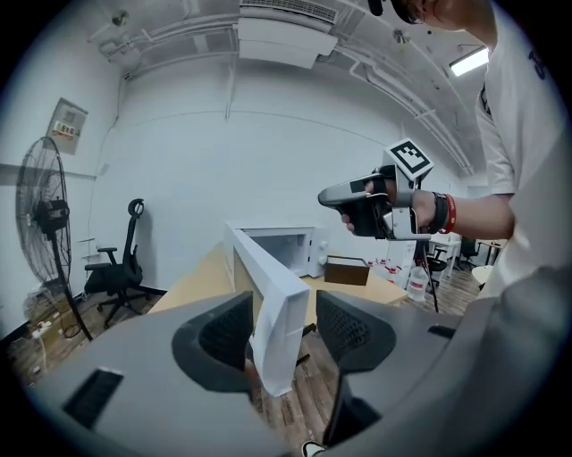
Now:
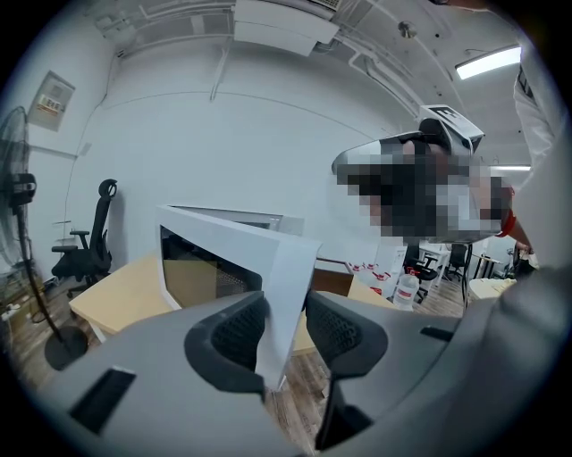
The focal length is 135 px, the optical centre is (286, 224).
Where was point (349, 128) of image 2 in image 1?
[354, 135]
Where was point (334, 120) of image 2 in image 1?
[340, 129]
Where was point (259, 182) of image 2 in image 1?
[278, 193]
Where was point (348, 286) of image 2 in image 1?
[365, 278]
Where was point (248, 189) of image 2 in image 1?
[269, 200]
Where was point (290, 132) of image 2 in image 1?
[301, 145]
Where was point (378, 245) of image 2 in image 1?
[389, 242]
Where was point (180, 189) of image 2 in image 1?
[206, 204]
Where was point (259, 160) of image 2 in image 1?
[277, 173]
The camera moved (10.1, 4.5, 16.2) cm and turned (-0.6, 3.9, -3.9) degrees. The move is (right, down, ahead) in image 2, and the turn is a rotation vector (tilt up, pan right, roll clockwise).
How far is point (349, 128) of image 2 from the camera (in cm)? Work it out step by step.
In image 1: (354, 135)
Lens distortion: too large to triangulate
Depth ≈ 142.9 cm
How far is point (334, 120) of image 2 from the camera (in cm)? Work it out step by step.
In image 1: (340, 129)
Lens distortion: too large to triangulate
Depth ≈ 136.4 cm
